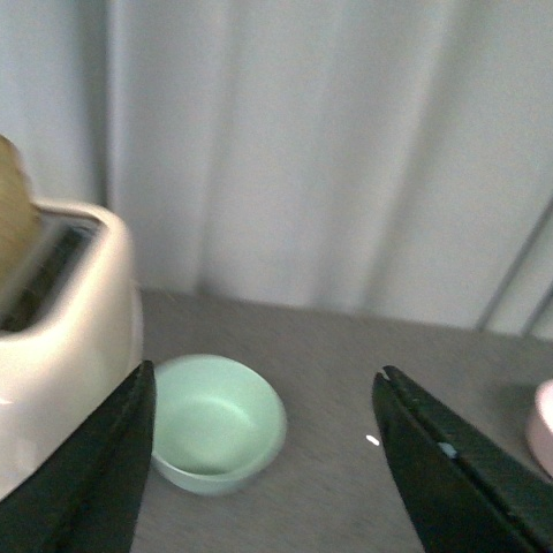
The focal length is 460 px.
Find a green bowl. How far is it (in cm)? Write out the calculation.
Position in the image: (219, 419)
Opposite edges: (217, 494), (223, 357)
Size in pixels = sqrt((223 - 217)**2 + (494 - 357)**2) = 137 px
True size ~ 12.2 cm
Distance from the camera = focal length * true size / size in pixels = 460 * 12.2 / 137 = 41.0 cm
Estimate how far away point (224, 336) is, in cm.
53.0
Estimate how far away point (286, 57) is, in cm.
40.2
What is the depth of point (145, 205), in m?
0.50
